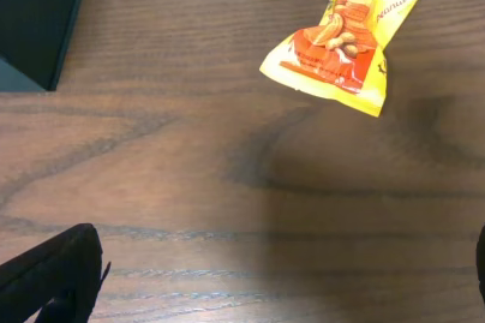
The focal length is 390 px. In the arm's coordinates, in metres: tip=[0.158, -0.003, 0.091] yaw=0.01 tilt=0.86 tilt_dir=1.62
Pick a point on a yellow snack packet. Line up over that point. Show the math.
Yellow snack packet: pixel (328, 59)
Where the gripper would land: (294, 269)
Offset right in the image ≈ 0.018 m
Offset up in the image ≈ 0.097 m
Image right, in the arm's axes = (cos(yaw), sin(yaw)) = (cos(0.01), sin(0.01)) = (1.000, 0.010)
Image up, in the arm's axes = (-sin(yaw), cos(yaw)) = (-0.010, 1.000)
Move = offset right · image right + offset up · image up = 0.018 · (1.000, 0.010) + 0.097 · (-0.010, 1.000) = (0.017, 0.097) m
Goal = tip + move = (0.158, -0.003) + (0.017, 0.097) = (0.175, 0.094) m
Length of the move = √(0.017² + 0.097²) = 0.098 m
Lined up to begin with (within 0.02 m)? 0.098 ≥ 0.02, so no
